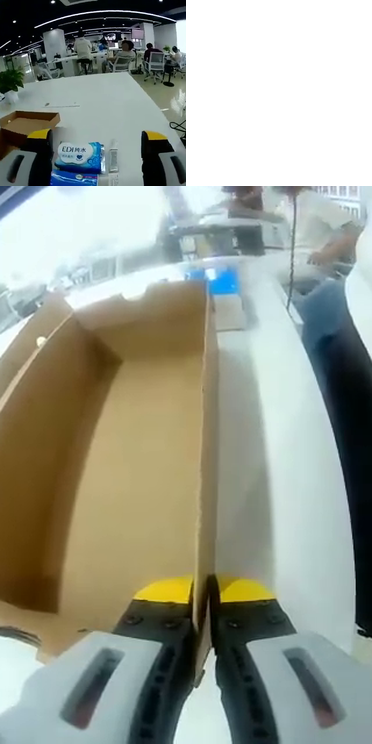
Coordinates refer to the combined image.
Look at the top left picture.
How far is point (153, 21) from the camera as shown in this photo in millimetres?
3500

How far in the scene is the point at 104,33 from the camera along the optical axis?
9.548ft

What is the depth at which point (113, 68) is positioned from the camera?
2388 millimetres

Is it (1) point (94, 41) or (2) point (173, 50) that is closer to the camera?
(2) point (173, 50)

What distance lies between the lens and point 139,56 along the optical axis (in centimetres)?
324.8

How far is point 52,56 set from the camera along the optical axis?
510.4cm

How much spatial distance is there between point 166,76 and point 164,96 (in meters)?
1.58

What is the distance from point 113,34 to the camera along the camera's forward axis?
9.446ft

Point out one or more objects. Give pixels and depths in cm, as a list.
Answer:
- small tube [112,151]: 27.3 cm
- table [123,100]: 58.5 cm
- box [25,125]: 35.9 cm

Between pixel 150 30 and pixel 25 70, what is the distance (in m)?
7.61

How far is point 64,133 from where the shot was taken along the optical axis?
1.323 ft

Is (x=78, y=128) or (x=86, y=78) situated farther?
(x=86, y=78)

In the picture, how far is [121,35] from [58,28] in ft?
13.38

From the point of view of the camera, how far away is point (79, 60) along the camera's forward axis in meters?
2.66

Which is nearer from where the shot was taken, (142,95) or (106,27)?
(142,95)

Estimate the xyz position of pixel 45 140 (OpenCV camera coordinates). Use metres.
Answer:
(-0.046, 0.047, 0.079)

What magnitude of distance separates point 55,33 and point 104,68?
3889 mm

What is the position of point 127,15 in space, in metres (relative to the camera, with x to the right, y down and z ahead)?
(1.768, -3.982, 3.635)
